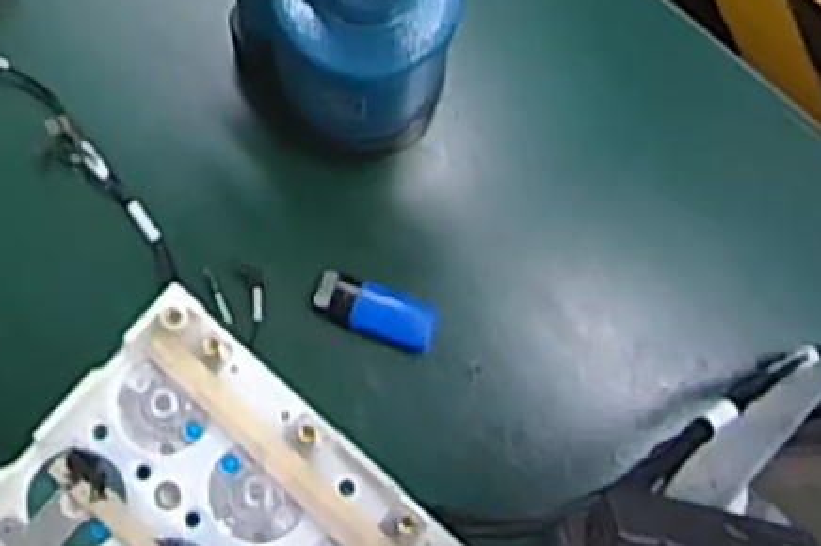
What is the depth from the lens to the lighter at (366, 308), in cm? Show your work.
Edge pixels: (314, 290), (435, 334)
True span across the line of sight: about 6.0 cm
Span in pixels = sqrt((435 - 314)^2 + (334 - 290)^2) = 129 px
Focal length: about 1170 px
Depth = focal length * true span / span in pixels = 1170 * 6.0 / 129 = 54.4 cm
